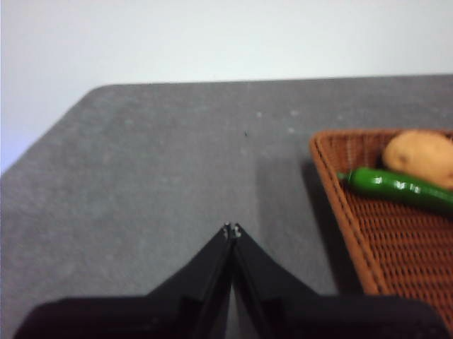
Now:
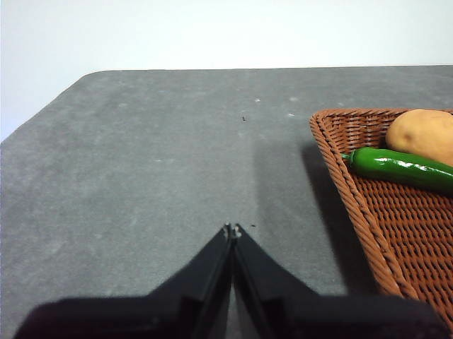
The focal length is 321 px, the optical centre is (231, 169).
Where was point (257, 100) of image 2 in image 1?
[259, 115]
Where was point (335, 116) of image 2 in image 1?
[333, 137]
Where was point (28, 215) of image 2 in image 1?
[43, 237]
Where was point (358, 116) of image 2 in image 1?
[355, 137]
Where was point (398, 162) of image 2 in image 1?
[393, 184]
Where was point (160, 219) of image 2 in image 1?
[167, 240]
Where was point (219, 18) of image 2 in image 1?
[221, 33]
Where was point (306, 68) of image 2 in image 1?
[306, 80]
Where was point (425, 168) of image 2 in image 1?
[418, 190]
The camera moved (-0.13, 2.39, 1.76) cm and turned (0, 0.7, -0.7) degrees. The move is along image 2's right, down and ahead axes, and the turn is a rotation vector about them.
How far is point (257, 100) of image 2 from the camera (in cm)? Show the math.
In image 1: (259, 115)
Lens distortion: small
Without the rotation = (259, 115) rotated by (0, -0.7, 0.7) degrees = (256, 115)
Shift in y = 115 - 100 = 15 px
Pixels from centre = 115 - 169 = -54 px
Depth = (focal length · move down - pixels from centre · move ahead) / shift = (321 · 2.39 - (-54) · 1.76) / 15 = (767.19 - (-95.04)) / 15 = 862.23 / 15 = 57.5 cm
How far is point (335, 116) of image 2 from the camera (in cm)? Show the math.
In image 1: (333, 137)
Lens distortion: small
Without the rotation = (333, 137) rotated by (0, -0.7, 0.7) degrees = (329, 138)
Shift in y = 138 - 116 = 22 px
Pixels from centre = 138 - 169 = -31 px
Depth = (focal length · move down - pixels from centre · move ahead) / shift = (321 · 2.39 - (-31) · 1.76) / 22 = (767.19 - (-54.56)) / 22 = 821.75 / 22 = 37.4 cm
